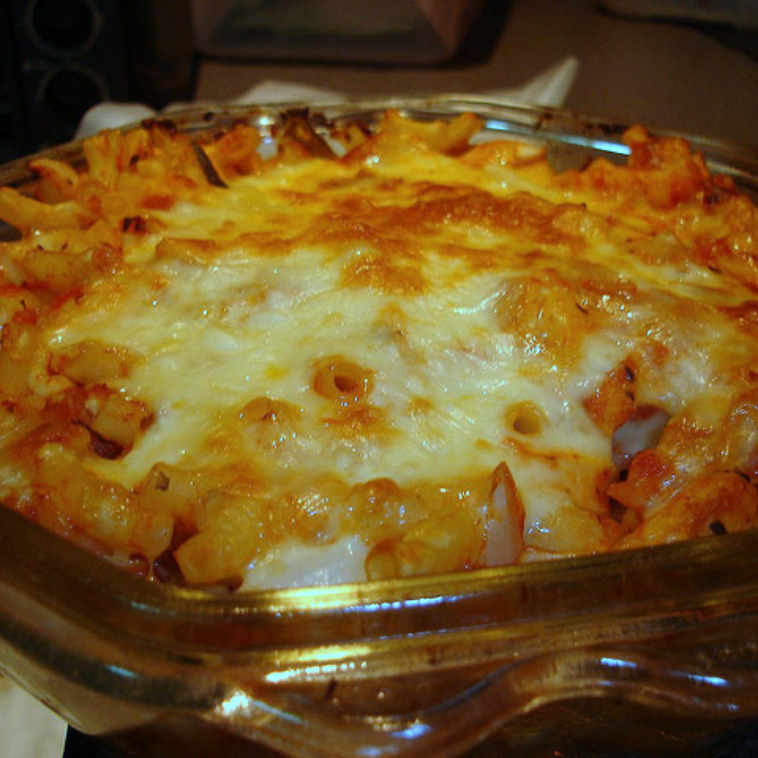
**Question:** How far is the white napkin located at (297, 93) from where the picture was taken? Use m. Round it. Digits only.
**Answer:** 0.49

